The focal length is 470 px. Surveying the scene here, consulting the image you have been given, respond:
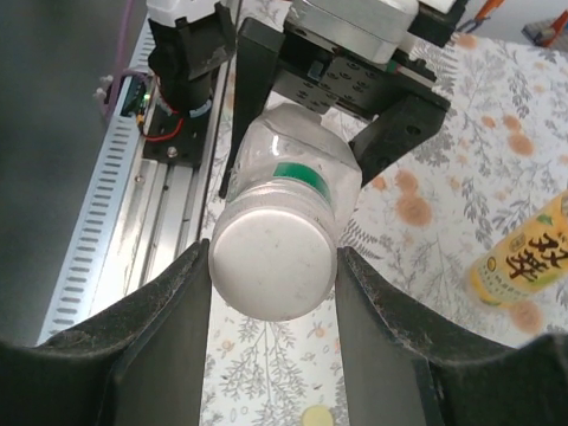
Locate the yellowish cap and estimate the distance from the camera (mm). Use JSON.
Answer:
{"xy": [316, 423], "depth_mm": 445}

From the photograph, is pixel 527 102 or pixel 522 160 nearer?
pixel 522 160

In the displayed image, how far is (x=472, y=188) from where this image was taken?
61.5 cm

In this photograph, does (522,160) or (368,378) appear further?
(522,160)

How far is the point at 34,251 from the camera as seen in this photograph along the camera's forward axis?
48.1cm

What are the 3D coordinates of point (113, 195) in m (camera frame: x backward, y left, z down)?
(-0.526, 0.194, -0.020)

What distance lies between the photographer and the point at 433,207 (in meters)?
0.59

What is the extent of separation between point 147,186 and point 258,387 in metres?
0.26

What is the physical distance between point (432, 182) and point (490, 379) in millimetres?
591

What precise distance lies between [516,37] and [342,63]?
31.48 inches

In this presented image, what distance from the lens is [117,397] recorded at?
0.203ft

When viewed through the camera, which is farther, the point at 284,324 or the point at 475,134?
the point at 475,134

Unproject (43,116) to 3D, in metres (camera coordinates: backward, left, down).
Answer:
(-0.562, 0.296, -0.119)

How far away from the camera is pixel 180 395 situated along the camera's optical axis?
0.10m

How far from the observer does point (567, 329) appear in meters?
0.54

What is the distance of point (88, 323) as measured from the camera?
0.281ft

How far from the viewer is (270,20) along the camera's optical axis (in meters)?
0.72

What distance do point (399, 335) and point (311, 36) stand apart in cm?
13.7
